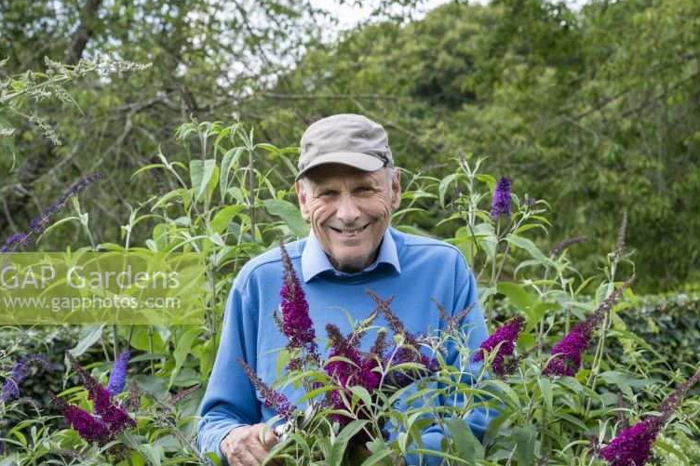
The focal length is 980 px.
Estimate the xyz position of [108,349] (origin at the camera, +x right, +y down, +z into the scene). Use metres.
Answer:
(-1.26, 0.60, 5.11)

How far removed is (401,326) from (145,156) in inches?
333

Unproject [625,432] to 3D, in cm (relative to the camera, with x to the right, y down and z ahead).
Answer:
(51, 37, 181)

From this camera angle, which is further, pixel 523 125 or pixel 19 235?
pixel 523 125

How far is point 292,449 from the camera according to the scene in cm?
202

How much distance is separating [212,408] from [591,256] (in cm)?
1100

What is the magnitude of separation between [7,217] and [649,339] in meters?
6.73

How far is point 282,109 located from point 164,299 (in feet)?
22.0

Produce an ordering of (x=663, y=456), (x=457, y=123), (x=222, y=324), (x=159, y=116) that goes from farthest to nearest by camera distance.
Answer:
(x=457, y=123), (x=159, y=116), (x=222, y=324), (x=663, y=456)

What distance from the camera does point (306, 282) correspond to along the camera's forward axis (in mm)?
2725

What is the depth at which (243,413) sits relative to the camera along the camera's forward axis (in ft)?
8.76

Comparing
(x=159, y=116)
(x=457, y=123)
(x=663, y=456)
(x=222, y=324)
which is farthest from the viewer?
(x=457, y=123)

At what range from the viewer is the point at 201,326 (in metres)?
3.21

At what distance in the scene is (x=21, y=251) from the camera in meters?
3.46

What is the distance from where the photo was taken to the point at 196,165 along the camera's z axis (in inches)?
130

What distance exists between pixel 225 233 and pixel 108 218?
699cm

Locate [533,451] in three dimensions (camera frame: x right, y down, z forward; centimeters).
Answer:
(42, 50, 225)

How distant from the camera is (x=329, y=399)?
191 cm

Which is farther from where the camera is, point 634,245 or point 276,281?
point 634,245

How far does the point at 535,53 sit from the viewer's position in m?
13.6

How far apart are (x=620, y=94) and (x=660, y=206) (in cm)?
160

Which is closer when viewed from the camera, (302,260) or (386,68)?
(302,260)

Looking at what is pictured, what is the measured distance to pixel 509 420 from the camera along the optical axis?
238 centimetres
